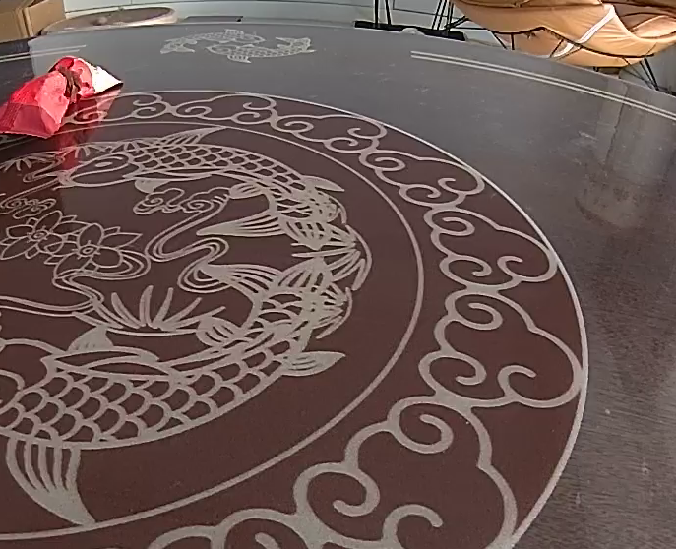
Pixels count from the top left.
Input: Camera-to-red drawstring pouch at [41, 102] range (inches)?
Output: The red drawstring pouch at [41, 102] sits about 10.5 in away.
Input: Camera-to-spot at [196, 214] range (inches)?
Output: The spot at [196, 214] sits about 8.6 in away.
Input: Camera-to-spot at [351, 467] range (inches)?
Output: The spot at [351, 467] sits about 5.2 in away.
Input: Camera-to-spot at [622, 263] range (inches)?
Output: The spot at [622, 263] sits about 8.6 in away.
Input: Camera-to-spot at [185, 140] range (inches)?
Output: The spot at [185, 140] sits about 10.8 in away.
